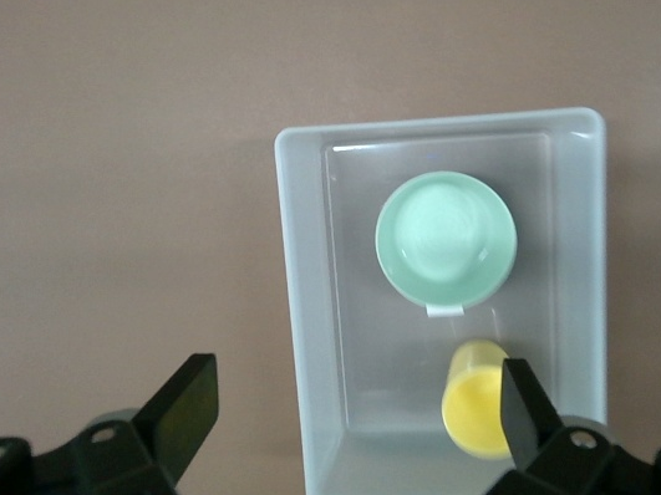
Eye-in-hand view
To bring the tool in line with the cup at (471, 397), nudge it right.
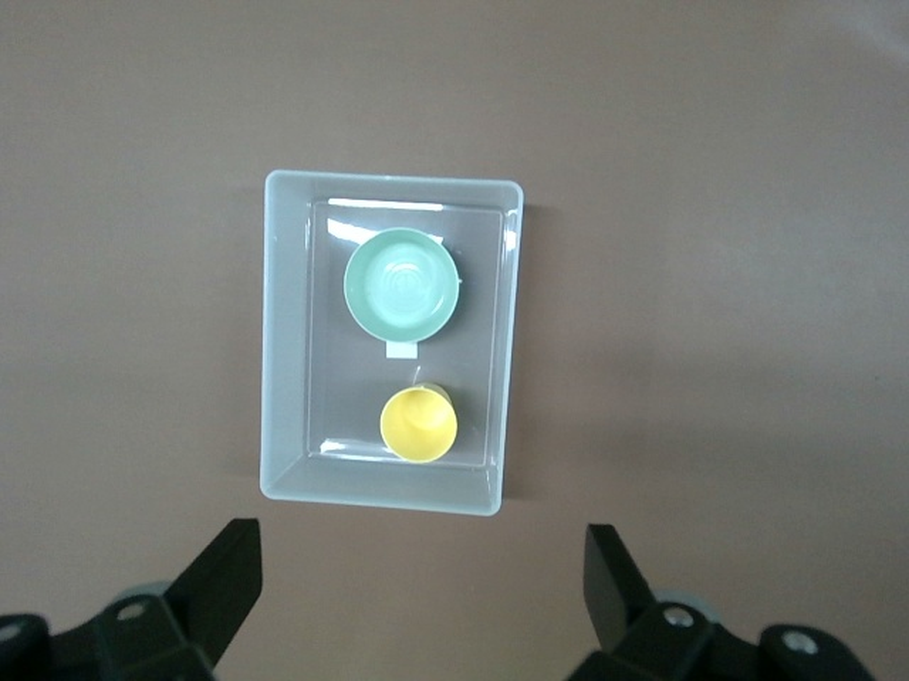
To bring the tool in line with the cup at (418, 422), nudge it left.
